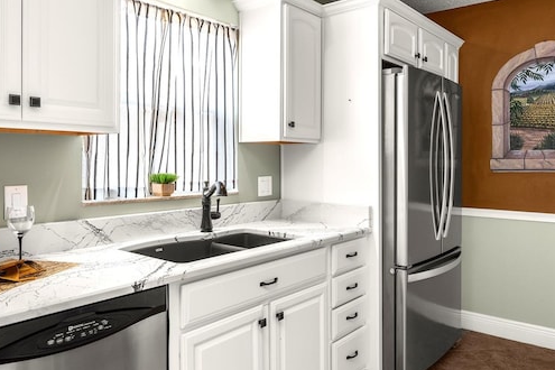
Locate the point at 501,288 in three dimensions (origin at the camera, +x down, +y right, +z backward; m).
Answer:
(0.77, 1.67, -3.54)

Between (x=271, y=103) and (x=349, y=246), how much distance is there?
0.89 m

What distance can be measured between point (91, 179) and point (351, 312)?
1496mm

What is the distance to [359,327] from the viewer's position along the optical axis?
2.65m

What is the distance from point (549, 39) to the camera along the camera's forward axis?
10.8 ft

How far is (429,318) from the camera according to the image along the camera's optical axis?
2.85 metres

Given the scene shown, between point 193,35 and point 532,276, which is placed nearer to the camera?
point 193,35

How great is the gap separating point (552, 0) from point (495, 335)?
2.45 meters

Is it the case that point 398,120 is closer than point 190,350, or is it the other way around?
point 190,350

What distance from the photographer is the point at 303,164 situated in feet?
9.80

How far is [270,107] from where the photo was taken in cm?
262

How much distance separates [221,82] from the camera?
274cm

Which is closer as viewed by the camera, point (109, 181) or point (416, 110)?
point (109, 181)

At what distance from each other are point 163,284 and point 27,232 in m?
0.65

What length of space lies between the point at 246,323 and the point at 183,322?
33cm

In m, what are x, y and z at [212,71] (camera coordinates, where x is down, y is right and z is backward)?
(-0.66, -0.37, -2.68)

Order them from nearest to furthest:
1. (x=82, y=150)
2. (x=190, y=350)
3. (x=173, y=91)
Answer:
(x=190, y=350), (x=82, y=150), (x=173, y=91)

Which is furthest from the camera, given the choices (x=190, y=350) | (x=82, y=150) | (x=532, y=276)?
(x=532, y=276)

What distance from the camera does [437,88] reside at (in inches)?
112

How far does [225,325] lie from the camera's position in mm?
1825

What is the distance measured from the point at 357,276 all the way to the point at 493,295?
1.57 metres

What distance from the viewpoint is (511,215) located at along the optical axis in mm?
3470

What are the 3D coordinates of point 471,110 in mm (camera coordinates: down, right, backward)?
(-578, 1500, -3629)
